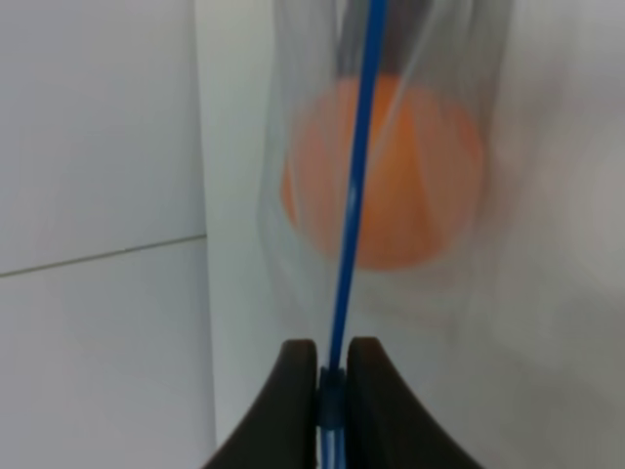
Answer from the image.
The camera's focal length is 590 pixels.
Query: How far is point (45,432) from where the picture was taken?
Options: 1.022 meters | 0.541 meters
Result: 0.541 meters
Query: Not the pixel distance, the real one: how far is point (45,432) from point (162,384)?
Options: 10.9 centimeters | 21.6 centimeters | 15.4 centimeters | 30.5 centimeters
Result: 10.9 centimeters
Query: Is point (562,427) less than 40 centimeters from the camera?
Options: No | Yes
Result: Yes
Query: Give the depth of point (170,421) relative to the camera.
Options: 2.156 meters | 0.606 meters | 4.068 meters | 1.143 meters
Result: 0.606 meters
